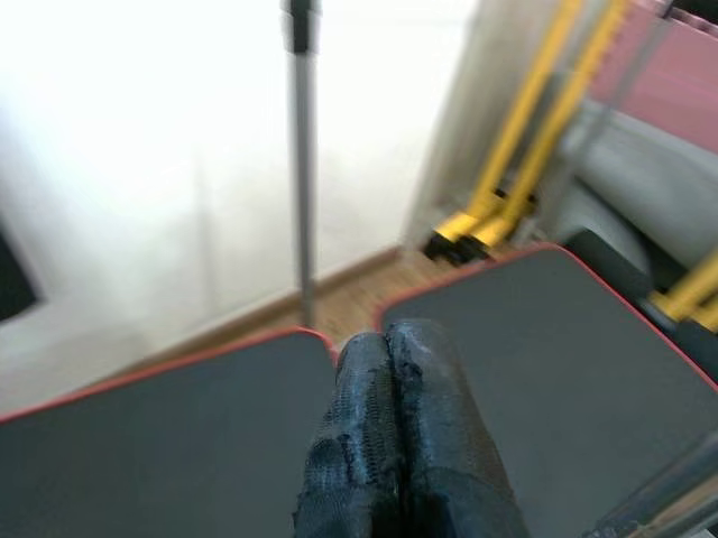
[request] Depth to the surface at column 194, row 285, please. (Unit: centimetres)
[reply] Roughly 81.5 cm from the viewpoint.
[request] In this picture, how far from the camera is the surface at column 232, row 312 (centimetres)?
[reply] About 94.3 cm from the camera.
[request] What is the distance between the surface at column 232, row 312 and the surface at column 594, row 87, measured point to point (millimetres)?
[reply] Just about 879 mm.
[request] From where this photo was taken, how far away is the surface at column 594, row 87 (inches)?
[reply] 36.7 in from the camera.
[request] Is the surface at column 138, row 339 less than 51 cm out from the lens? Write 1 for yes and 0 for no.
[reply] 0
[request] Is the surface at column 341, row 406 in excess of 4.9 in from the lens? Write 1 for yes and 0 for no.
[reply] 0
